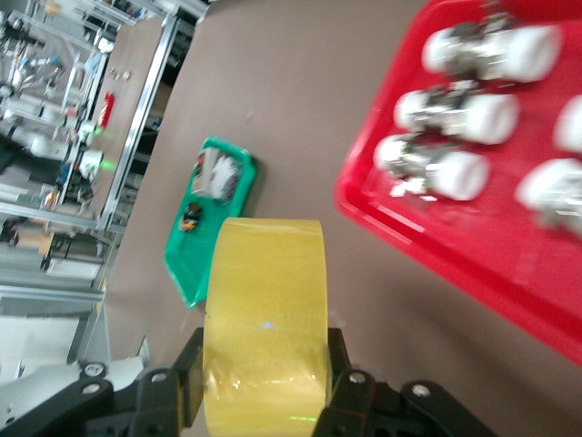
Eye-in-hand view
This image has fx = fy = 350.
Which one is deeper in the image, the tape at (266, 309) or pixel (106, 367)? Pixel (106, 367).
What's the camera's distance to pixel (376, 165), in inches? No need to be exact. 17 inches.
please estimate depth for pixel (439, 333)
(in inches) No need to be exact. 13 inches.
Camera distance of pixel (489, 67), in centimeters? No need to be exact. 30 centimeters.
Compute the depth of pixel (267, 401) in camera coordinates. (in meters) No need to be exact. 0.14 meters.
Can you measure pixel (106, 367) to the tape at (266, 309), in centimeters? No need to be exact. 89 centimeters.
